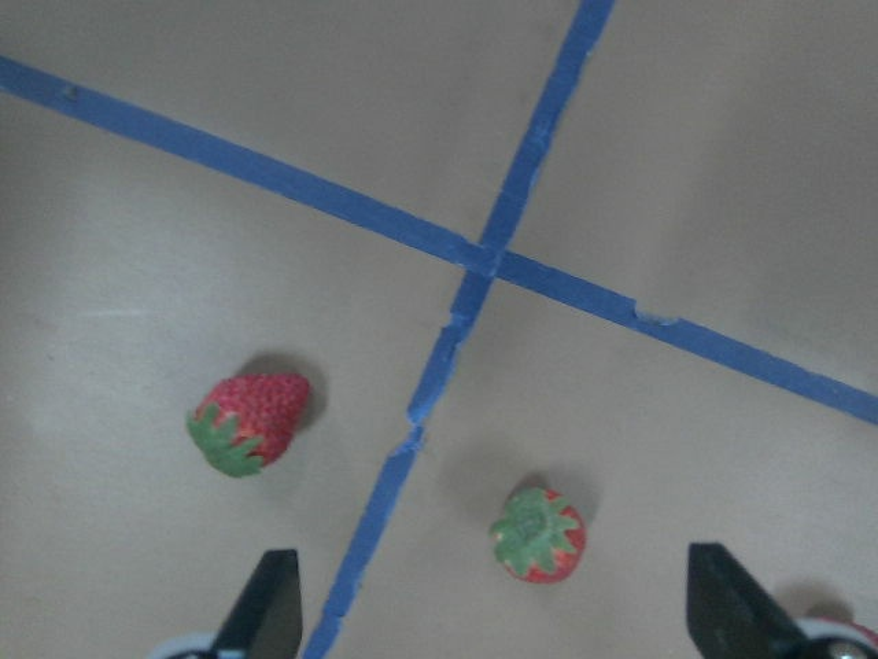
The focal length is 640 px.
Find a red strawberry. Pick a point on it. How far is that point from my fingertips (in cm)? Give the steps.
Where the fingertips would meet: at (489, 561), depth ≈ 16.0 cm
Red strawberry: at (242, 426), depth ≈ 19.3 cm
Ahead = object depth - fingertip depth = 19.3 - 16.0 = 3.3 cm
Right of the fingertips ≈ -7.2 cm
Down from the fingertips ≈ -2.9 cm
Distance = √(ahead² + right² + down²) = √(3.3² + (-7.2)² + (-2.9)²) = 8.4 cm
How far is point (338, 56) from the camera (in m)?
0.19
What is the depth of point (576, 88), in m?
0.20
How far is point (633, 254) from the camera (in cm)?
21.3
